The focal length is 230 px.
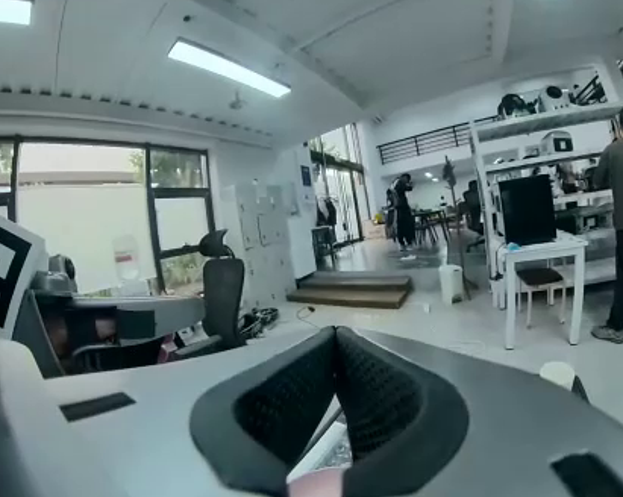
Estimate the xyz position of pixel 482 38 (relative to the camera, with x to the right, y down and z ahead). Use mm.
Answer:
(1782, -2202, 1400)

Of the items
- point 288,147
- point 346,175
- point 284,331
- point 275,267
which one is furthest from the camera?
point 346,175

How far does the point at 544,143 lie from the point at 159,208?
4.603 m

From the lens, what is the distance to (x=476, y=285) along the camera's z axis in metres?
2.456

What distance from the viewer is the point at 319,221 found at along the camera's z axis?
4.983 meters

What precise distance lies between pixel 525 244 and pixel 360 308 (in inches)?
77.44

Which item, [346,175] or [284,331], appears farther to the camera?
[346,175]

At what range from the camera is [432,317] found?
210.9cm

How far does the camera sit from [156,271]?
276.1 centimetres

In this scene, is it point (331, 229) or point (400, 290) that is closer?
point (400, 290)

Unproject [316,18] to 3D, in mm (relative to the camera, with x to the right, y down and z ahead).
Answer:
(-21, -1893, 1351)

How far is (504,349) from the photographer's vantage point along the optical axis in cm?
130.0

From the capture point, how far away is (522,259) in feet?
3.743

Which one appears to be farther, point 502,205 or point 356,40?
point 356,40

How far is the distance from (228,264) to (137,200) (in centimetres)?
211.6

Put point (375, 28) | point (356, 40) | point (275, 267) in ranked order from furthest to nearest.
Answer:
point (275, 267), point (356, 40), point (375, 28)

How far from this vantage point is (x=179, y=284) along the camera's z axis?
3.024 m

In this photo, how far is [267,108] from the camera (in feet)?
9.099

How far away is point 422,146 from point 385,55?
8.998 feet

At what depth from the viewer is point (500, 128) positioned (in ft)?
5.158

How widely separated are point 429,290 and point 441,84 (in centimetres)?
270.8

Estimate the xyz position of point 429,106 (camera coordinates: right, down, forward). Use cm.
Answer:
(241.2, -290.5, 376.9)

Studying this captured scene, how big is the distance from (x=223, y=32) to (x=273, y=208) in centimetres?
241.7
